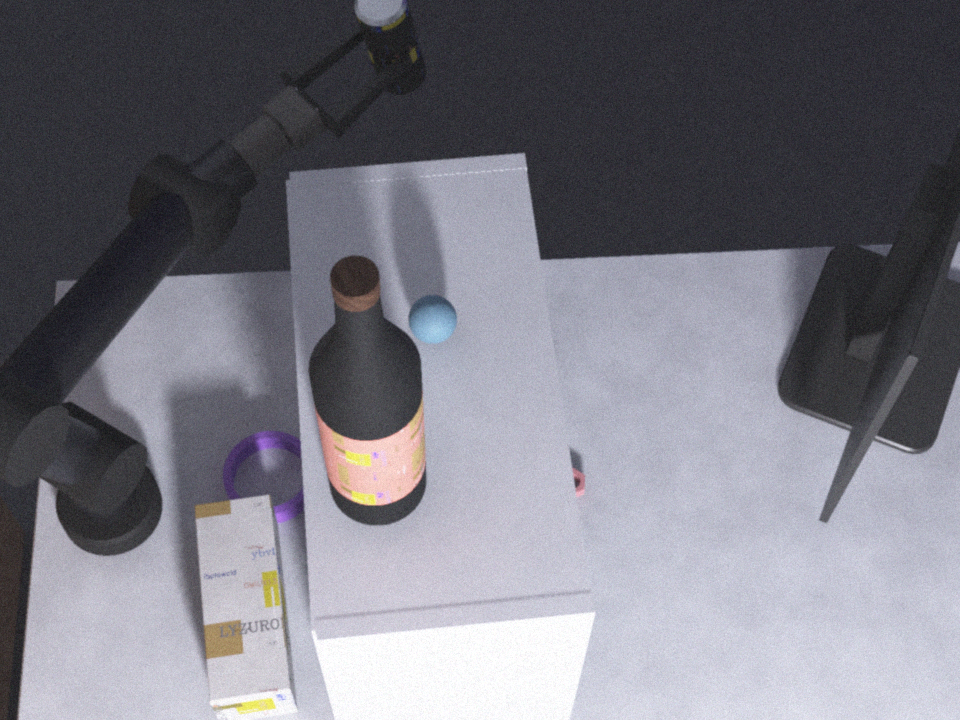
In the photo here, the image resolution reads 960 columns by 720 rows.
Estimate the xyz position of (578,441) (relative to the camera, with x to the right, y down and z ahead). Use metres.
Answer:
(0.101, 0.084, 1.533)

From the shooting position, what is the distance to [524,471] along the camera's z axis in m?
1.171

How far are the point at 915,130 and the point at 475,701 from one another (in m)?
1.699

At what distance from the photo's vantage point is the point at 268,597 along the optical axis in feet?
4.497

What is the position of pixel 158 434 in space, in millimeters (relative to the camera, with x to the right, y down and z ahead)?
(-331, 77, 1531)

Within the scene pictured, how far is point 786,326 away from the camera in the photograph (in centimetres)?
160.3

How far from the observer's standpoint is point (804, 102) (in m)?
2.655

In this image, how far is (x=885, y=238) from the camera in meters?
2.517

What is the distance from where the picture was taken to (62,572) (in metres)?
1.457

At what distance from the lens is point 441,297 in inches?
47.54

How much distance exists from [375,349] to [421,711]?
0.465 meters

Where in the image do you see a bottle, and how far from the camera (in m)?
(368,402), 0.977 m

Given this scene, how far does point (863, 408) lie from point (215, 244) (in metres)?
0.654

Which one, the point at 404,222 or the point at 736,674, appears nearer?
the point at 404,222

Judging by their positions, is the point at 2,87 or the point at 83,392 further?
the point at 2,87

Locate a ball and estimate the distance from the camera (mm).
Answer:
[432, 319], 1193 mm

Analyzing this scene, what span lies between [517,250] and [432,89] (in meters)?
1.446

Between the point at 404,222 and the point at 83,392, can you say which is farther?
the point at 83,392

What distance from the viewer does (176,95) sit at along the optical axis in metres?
2.645
